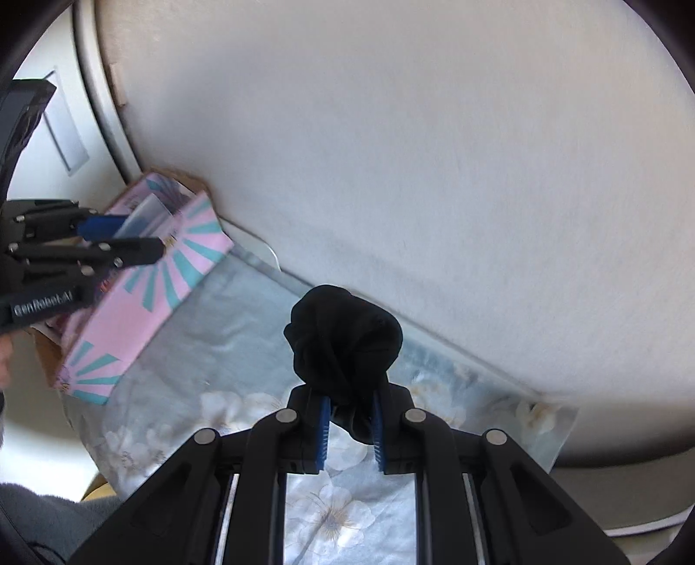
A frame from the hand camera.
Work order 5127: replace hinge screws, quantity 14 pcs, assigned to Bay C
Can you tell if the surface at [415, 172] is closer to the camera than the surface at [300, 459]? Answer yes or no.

no

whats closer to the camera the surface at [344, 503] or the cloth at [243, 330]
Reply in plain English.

The surface at [344, 503].

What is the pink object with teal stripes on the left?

An open box

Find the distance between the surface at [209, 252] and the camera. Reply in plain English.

Depth: 32.0 centimetres.

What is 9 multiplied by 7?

63

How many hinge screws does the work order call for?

The work order calls for 14 pcs.

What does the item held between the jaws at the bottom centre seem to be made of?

It seems to be made of soft fabric.

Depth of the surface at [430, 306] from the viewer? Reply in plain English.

Its depth is about 26.4 centimetres.

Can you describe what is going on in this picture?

A gripper holds a bunched-up black item over a table with a floral covering, while a second gripper reaches towards an open box on the left.

